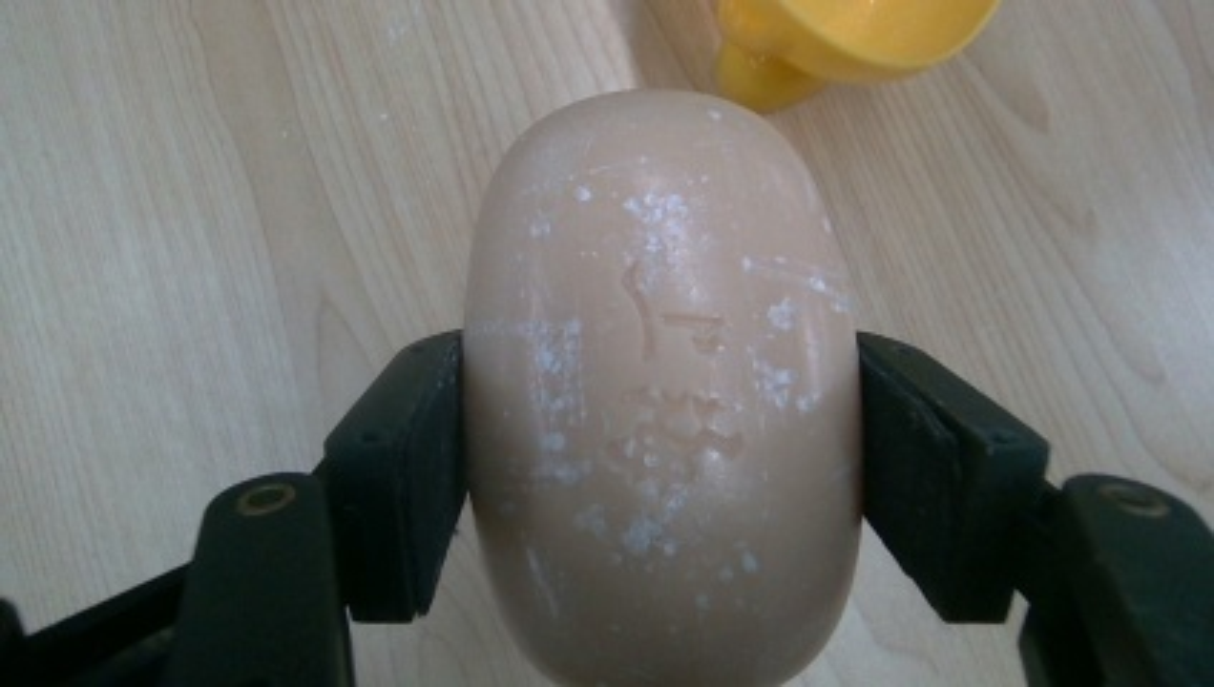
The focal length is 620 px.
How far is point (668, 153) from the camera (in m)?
0.075
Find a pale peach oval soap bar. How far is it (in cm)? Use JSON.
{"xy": [662, 379], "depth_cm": 6.9}
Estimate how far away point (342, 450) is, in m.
0.064
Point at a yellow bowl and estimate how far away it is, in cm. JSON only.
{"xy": [803, 44], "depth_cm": 13.6}
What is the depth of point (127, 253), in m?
0.179
